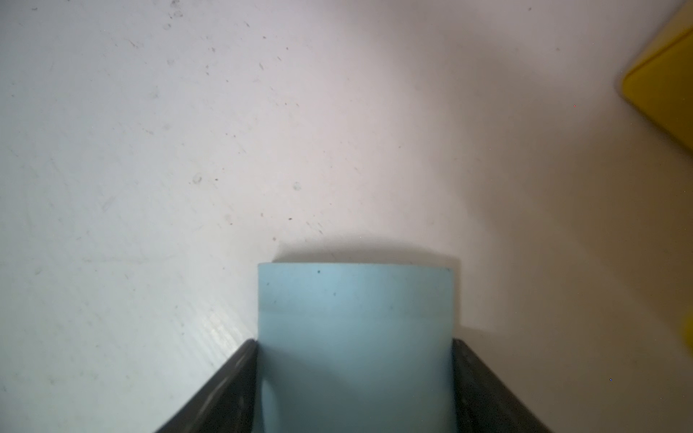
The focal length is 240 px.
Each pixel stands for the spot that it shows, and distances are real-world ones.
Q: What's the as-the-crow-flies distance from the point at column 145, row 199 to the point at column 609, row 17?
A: ~20.5 centimeters
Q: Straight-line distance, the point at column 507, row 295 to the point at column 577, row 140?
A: ~6.5 centimeters
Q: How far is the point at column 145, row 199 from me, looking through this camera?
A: ~9.7 centimeters
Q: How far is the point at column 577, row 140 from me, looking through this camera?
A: ~9.6 centimeters
